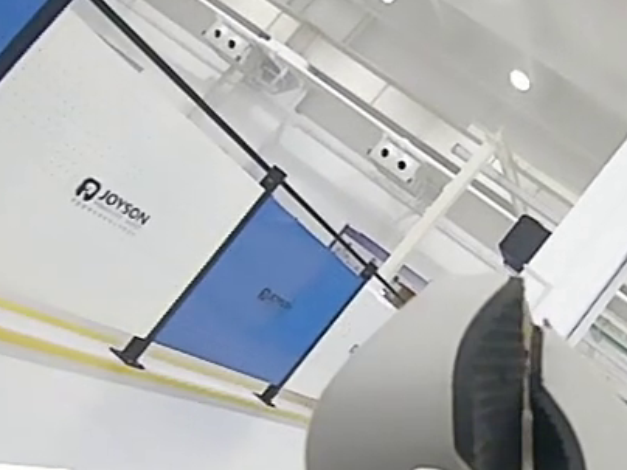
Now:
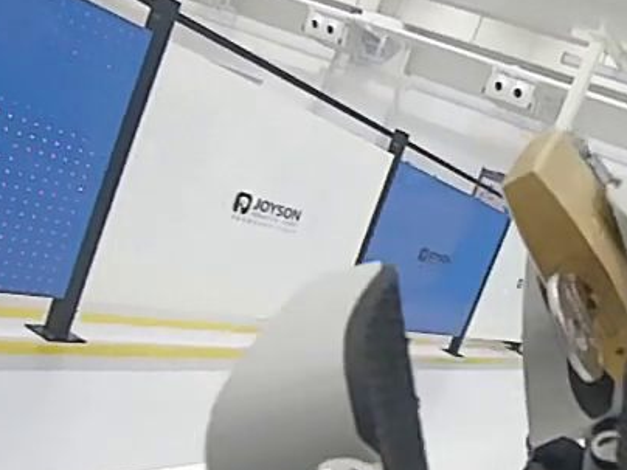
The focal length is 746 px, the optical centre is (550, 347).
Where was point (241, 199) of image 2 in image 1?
[88, 184]
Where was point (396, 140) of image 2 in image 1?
[272, 175]
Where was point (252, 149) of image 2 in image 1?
[113, 136]
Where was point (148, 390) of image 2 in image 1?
out of view
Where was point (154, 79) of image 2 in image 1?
[37, 38]
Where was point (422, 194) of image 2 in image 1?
[280, 235]
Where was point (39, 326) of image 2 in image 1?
out of view
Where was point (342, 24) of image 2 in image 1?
[246, 43]
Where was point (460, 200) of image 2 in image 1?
[316, 250]
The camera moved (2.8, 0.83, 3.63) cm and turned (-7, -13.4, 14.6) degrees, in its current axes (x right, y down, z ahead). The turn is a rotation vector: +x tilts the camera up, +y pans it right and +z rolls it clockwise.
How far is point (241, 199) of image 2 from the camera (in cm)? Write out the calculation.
In image 1: (88, 184)
Lens distortion: too large to triangulate
Depth by eye ≈ 286.2 cm
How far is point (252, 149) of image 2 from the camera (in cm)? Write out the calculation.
In image 1: (113, 136)
Lens distortion: too large to triangulate
Depth by eye ≈ 279.5 cm
